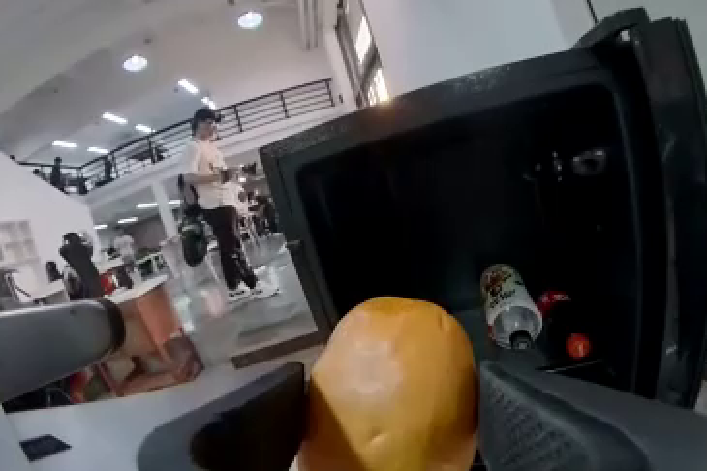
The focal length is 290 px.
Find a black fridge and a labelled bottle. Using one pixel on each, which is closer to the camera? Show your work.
Black fridge: pixel (399, 185), depth ≈ 60.8 cm
Labelled bottle: pixel (508, 301), depth ≈ 43.3 cm
Compare the depths: 43.3 < 60.8
Closer to the camera: labelled bottle
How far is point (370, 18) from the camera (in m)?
3.347
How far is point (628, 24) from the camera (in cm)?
17.3
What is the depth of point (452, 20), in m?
1.806
